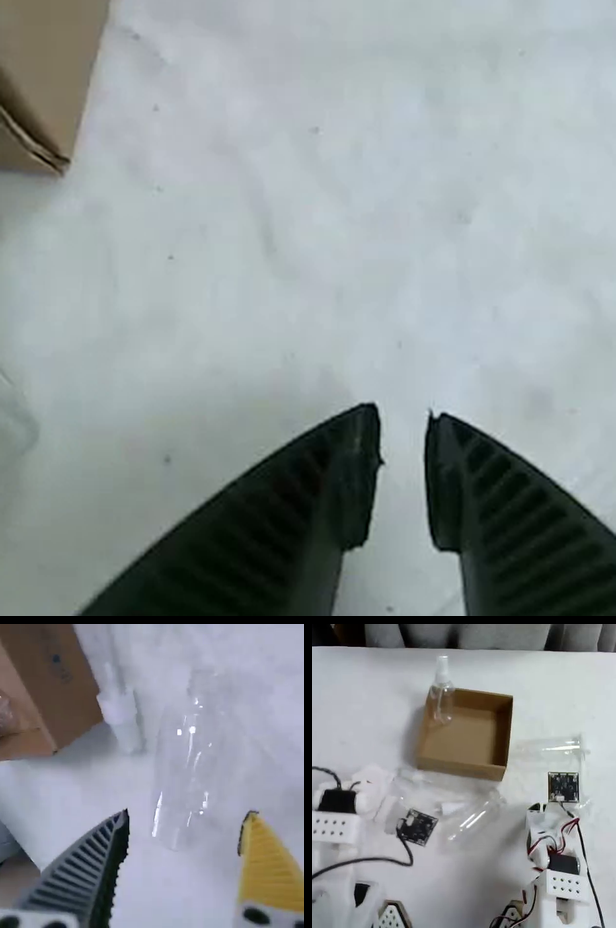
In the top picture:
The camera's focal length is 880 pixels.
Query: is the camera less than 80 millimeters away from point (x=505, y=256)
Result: no
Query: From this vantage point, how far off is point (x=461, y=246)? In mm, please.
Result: about 186 millimeters
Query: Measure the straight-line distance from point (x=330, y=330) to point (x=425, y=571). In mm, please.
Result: about 52 millimeters
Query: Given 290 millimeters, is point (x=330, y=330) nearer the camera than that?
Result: yes
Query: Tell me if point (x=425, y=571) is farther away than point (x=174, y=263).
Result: no
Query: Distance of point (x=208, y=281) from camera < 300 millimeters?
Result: yes
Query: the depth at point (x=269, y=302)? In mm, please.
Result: about 183 millimeters
